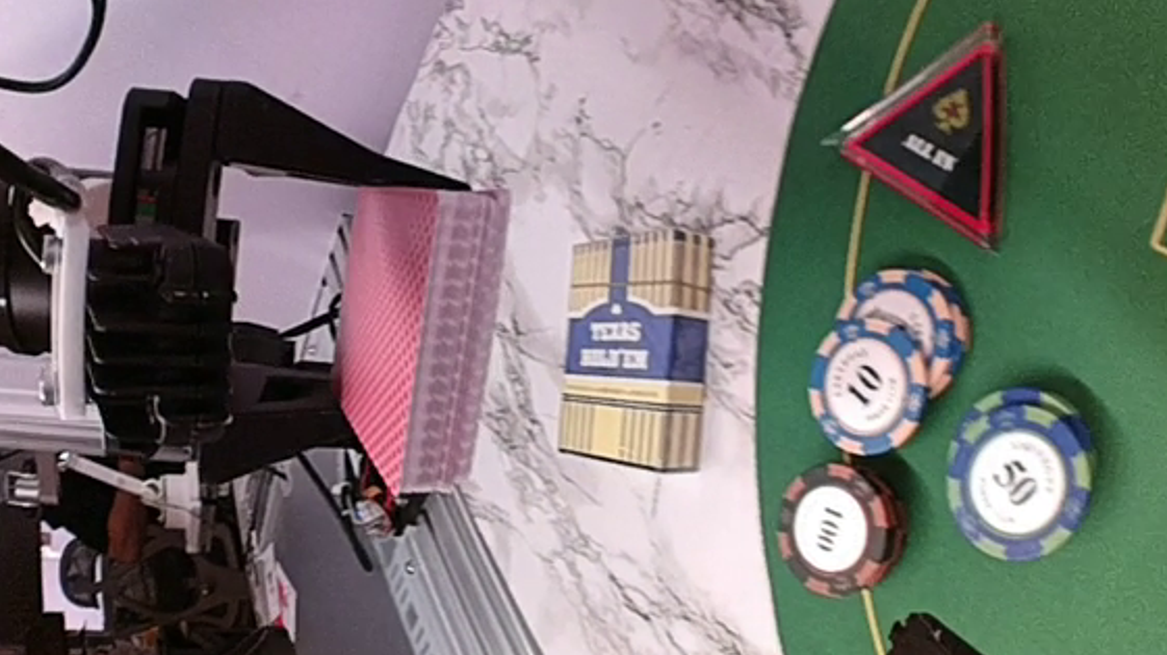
In terms of the image's left and right, which way does the black triangular button at column 928, row 140 go to reach the striped box at column 637, row 342?
Left.
In the camera image, is the black triangular button at column 928, row 140 up or down from the striped box at column 637, row 342?
Up.
